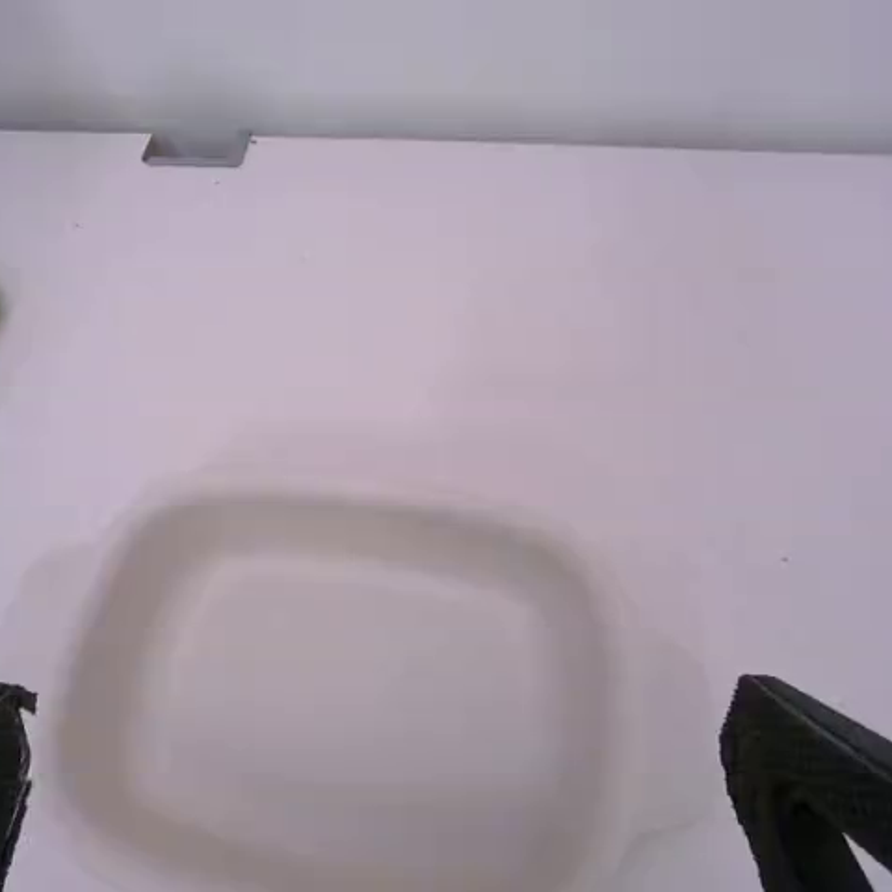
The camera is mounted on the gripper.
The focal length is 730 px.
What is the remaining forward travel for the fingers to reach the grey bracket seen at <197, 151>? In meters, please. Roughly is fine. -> 0.43 m
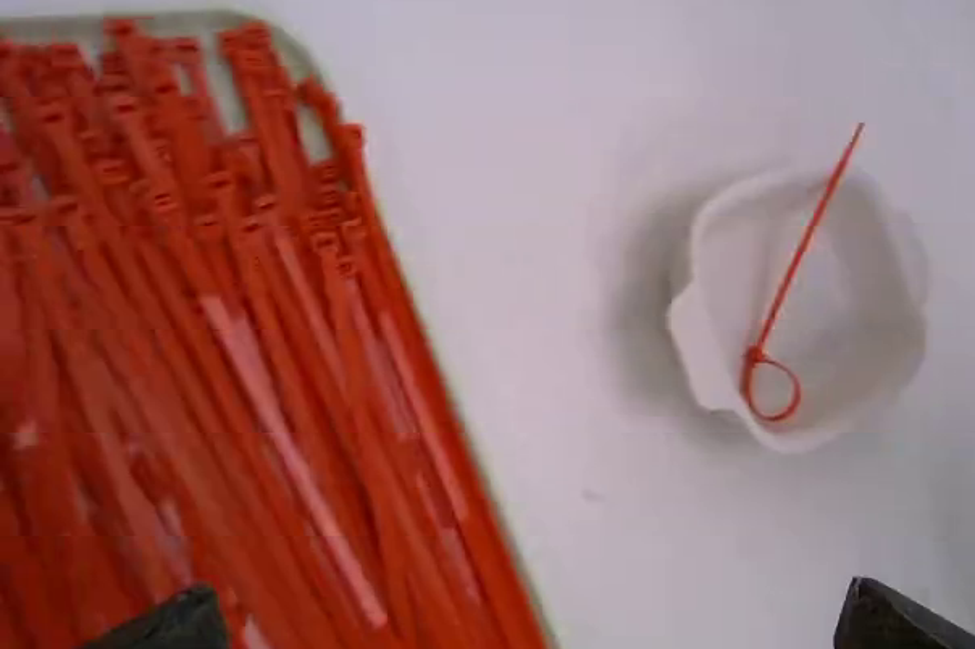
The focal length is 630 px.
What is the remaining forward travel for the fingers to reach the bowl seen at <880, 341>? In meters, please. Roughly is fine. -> 0.31 m
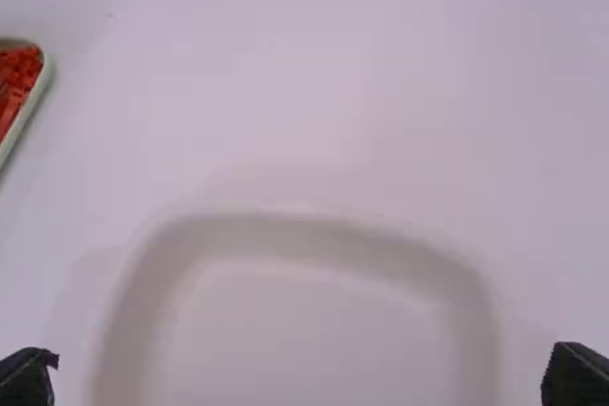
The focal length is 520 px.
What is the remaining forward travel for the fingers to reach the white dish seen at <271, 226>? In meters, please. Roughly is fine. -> 0.17 m
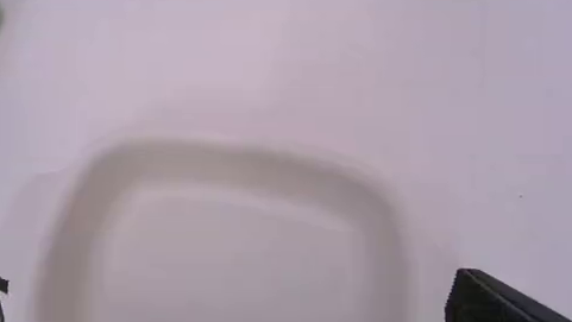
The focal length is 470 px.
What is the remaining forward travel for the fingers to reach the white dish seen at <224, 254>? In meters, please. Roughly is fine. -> 0.14 m
